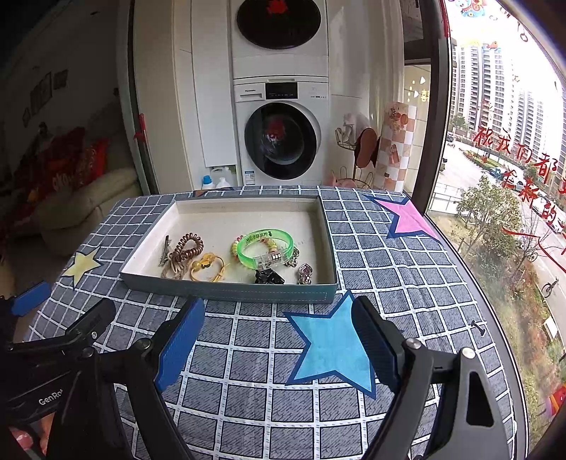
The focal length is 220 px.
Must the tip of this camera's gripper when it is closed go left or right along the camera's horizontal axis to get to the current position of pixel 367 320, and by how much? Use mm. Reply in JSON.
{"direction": "right", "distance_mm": 38}

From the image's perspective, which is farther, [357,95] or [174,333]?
[357,95]

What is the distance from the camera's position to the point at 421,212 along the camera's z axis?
3.488 ft

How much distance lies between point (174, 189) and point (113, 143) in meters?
0.710

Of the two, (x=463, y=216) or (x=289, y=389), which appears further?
(x=463, y=216)

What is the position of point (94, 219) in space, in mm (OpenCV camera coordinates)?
(-964, -116, 843)

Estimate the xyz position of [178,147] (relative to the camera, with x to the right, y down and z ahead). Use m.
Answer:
(-0.544, -0.519, 1.038)

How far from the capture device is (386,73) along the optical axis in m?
0.854

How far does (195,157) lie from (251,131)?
15.30 inches

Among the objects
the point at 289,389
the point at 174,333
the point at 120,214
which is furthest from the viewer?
the point at 120,214

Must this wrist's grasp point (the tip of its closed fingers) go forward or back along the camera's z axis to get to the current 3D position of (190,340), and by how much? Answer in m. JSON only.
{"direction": "back", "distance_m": 0.043}

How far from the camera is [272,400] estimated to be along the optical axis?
0.526 feet

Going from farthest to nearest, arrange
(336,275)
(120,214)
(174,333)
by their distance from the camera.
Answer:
(120,214)
(336,275)
(174,333)

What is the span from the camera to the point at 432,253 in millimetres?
302

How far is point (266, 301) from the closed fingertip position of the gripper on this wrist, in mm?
123

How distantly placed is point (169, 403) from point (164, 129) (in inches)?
48.20

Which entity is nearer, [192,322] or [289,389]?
[192,322]

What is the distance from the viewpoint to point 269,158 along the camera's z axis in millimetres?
1328

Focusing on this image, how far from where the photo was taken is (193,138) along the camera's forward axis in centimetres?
117.7

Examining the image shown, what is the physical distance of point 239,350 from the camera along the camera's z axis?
0.667 feet

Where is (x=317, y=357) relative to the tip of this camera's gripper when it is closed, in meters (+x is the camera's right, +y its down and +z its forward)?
(0.040, 0.080, 0.065)

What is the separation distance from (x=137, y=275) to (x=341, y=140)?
1326 mm

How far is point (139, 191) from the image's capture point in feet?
3.972

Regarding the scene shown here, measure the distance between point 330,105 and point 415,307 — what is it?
1.388m

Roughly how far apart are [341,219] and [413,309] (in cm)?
21.0

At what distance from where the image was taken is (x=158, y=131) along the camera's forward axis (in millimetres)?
954

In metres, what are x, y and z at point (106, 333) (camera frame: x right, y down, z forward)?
(-0.227, 0.122, 0.204)
